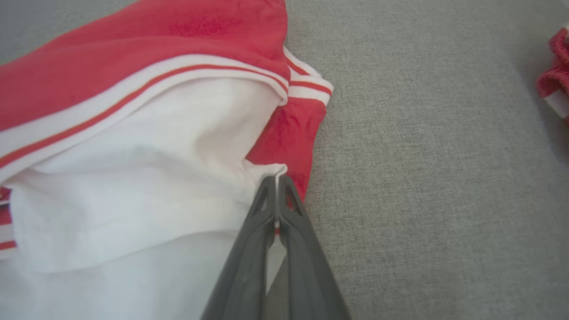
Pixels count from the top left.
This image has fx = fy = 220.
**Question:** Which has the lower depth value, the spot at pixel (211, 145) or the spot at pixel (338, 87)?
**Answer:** spot at pixel (211, 145)

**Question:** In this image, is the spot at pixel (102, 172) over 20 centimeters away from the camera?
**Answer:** no

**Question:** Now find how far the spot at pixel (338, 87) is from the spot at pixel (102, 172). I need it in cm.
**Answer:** 14.0

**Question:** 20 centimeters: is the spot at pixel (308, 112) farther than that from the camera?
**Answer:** no

